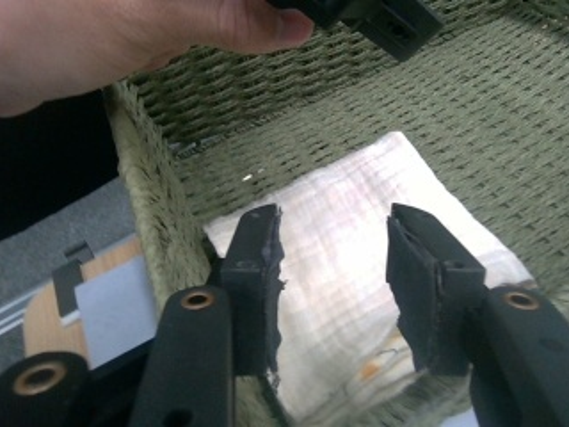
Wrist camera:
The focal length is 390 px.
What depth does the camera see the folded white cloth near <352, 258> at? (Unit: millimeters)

220 mm

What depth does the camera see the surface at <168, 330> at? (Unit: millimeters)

62 mm

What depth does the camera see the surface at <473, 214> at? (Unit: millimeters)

240 mm

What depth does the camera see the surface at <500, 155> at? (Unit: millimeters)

266 mm

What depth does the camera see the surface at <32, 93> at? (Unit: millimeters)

143 mm

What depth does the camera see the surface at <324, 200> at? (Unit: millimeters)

241 mm

